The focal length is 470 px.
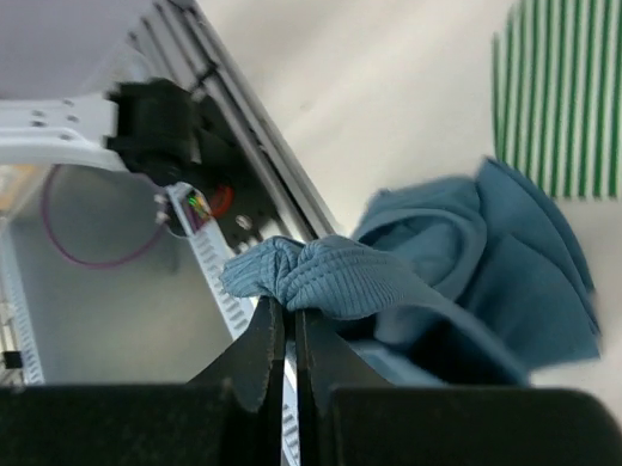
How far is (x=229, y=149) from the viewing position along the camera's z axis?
0.521 meters

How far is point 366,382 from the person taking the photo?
7.9cm

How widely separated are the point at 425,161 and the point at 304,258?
31.9 centimetres

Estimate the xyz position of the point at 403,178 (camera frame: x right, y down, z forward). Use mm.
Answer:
(85, -50, 434)

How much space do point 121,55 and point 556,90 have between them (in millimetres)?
603

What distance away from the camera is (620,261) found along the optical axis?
33.8 centimetres

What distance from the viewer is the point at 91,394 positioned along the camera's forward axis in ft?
0.110

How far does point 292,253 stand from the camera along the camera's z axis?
0.134m

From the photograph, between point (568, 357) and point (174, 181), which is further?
point (174, 181)

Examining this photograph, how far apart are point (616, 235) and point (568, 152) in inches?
2.83

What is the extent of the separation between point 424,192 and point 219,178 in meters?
0.234

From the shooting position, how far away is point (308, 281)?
12.9 cm

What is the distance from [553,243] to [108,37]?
65.8 centimetres

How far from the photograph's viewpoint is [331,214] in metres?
0.467

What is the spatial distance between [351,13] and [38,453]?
53.0cm

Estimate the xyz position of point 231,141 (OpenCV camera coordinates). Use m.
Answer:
(-0.092, -0.106, 0.543)

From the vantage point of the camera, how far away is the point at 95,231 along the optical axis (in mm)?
661

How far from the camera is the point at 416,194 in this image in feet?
1.320

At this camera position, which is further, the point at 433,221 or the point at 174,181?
the point at 174,181

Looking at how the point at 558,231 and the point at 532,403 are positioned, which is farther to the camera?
the point at 558,231

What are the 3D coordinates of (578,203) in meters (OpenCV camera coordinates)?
(0.202, -0.022, 0.358)

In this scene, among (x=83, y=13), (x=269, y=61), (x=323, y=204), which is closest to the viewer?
(x=323, y=204)

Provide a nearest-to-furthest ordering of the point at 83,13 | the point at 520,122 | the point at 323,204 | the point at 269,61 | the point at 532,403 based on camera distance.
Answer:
the point at 532,403, the point at 520,122, the point at 323,204, the point at 269,61, the point at 83,13
